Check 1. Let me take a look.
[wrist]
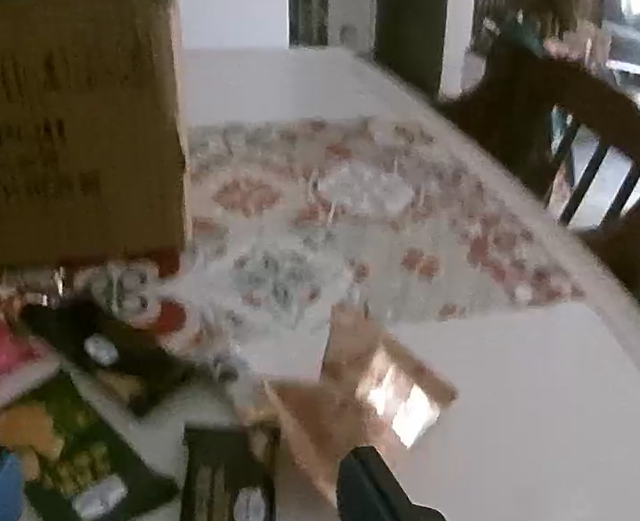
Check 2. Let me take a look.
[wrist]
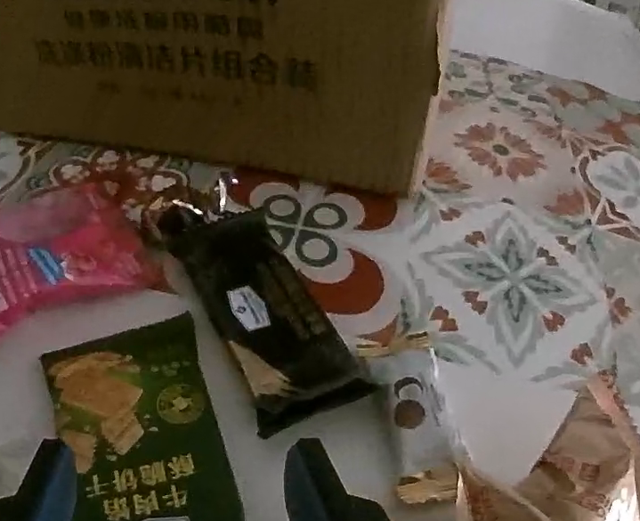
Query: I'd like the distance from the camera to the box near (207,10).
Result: 19.3 cm.
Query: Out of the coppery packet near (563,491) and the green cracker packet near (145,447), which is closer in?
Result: The coppery packet.
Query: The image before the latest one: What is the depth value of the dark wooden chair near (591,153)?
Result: 60.0 cm.
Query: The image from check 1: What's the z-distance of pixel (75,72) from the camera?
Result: 23.8 cm.
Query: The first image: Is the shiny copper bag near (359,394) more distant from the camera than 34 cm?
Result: No.
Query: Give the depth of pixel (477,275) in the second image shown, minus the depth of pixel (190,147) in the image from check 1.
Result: -23.9 cm.
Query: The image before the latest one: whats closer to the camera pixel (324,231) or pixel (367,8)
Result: Pixel (324,231).
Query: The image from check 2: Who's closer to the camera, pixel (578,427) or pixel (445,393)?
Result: Pixel (578,427).
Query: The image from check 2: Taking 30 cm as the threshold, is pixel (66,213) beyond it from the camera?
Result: No.
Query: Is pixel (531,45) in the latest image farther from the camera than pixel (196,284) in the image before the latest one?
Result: Yes.
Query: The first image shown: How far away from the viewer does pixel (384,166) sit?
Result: 44.8 cm.
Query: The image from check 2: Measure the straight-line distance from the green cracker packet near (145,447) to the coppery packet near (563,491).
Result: 11.0 cm.
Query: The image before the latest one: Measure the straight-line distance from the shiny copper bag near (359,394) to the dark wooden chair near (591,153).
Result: 54.5 cm.
